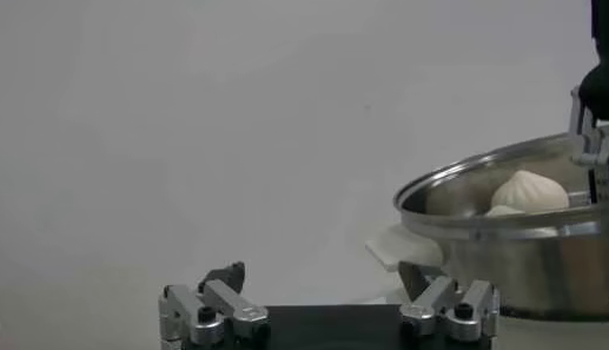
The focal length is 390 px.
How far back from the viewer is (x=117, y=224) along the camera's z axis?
649 millimetres

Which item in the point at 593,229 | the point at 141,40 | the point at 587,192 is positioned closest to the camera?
the point at 593,229

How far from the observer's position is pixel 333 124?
0.653 metres

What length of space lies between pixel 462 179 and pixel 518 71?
31.1cm

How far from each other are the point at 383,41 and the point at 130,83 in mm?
421

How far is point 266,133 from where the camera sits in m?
0.648

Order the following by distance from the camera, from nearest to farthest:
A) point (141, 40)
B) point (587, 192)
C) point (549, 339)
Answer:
point (549, 339), point (587, 192), point (141, 40)

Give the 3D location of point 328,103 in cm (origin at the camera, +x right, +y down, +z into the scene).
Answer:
(3.9, -12.0, 64.9)

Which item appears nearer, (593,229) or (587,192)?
(593,229)

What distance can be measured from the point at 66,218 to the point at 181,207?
0.635 ft

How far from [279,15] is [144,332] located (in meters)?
0.588

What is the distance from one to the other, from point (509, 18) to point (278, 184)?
1.577 feet

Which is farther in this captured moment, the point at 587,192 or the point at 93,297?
the point at 93,297

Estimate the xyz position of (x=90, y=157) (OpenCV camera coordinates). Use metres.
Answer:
(-0.354, -0.029, 0.634)

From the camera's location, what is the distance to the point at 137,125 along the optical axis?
24.95 inches

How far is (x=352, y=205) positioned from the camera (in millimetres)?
670

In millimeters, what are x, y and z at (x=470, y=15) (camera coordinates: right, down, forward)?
(278, -266, 648)

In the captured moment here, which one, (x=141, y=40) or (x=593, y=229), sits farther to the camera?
(x=141, y=40)

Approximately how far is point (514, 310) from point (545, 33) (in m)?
0.581

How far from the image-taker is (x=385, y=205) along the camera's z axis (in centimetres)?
67.4

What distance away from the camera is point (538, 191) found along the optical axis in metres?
0.409

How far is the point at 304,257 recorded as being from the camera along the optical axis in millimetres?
675

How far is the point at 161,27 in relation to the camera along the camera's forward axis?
0.620 m
